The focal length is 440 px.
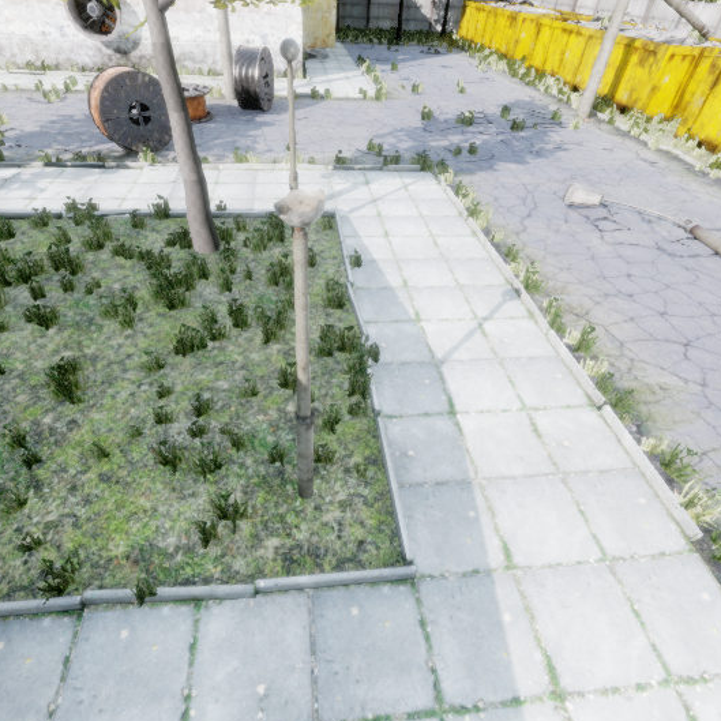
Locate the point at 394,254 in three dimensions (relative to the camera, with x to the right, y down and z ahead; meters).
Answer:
(0.68, -2.19, 8.91)

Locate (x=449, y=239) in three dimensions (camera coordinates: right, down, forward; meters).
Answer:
(1.92, -2.67, 9.56)

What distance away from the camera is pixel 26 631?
3698mm

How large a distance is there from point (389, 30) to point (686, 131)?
28446 millimetres

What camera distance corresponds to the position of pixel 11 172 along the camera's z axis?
10.7 metres

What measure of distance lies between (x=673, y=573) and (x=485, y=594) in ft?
6.45

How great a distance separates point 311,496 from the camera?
4819mm

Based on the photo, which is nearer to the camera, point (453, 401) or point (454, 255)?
point (453, 401)

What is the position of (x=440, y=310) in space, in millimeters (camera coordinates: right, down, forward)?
(1376, -881, 7582)

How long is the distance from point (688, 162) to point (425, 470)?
1580 centimetres

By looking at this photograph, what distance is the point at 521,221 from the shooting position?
10.5 m

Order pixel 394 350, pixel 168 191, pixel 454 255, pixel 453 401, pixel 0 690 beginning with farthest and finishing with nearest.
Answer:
pixel 168 191, pixel 454 255, pixel 394 350, pixel 453 401, pixel 0 690

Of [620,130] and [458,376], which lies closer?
[458,376]

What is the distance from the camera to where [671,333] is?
24.8 feet

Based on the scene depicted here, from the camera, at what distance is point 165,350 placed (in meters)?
6.34

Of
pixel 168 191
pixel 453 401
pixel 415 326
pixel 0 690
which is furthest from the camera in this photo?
pixel 168 191

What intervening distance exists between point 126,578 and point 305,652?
1.81 metres

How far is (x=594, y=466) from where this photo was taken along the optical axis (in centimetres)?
542

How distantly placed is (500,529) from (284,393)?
10.1 feet

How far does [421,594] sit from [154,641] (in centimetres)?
239

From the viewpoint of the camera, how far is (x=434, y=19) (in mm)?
39023

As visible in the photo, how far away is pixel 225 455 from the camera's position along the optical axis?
5.12m

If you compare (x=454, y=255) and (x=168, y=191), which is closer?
(x=454, y=255)
